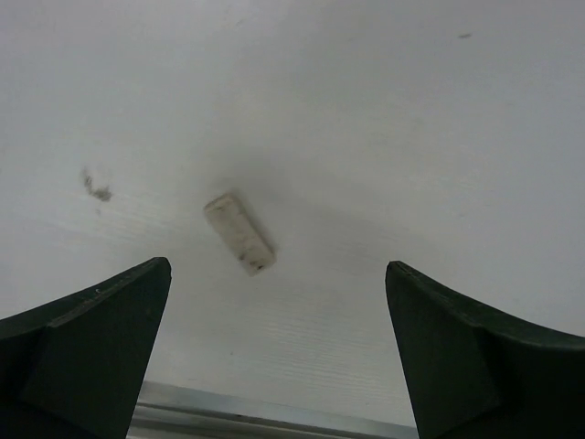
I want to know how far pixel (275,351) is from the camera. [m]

0.270 meters

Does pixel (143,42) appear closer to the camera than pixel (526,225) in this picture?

yes

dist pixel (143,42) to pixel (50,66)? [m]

0.051 meters

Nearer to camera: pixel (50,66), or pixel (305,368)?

pixel (50,66)

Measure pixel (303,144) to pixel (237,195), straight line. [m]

0.052 meters

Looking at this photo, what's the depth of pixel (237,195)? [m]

0.224 meters

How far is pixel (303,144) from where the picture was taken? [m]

0.217 meters

